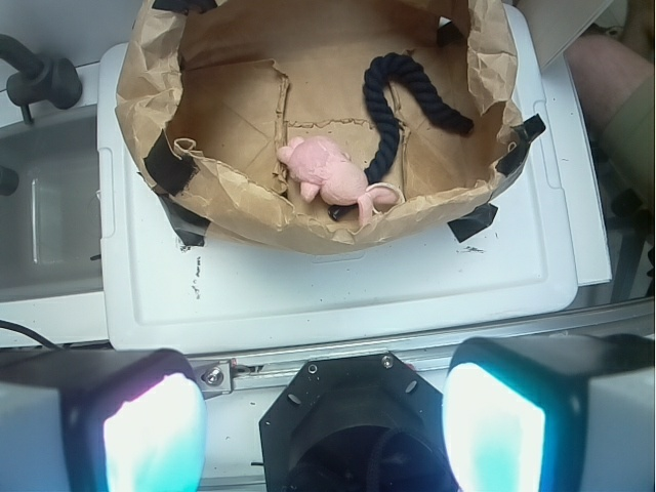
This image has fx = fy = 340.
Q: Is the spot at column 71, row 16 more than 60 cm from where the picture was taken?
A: no
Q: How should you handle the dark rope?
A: Grip it firmly around its thickness and lift it slowly so that it doesn't snag on the things around it.
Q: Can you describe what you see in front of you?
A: An open brown paper bag, with black tape around its edge, sits on a white lid-like surface. Inside it are a pink, animal-shaped toy and a thick, dark twisted rope. Part of a grey sink with a dark faucet shows on the left, and two glowing gripper parts are at the bottom.
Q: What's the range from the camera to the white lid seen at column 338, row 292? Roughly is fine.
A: 29 cm
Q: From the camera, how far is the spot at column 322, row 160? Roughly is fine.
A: 25 cm
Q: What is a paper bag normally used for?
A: A paper bag is normally used for holding and carrying things such as groceries.
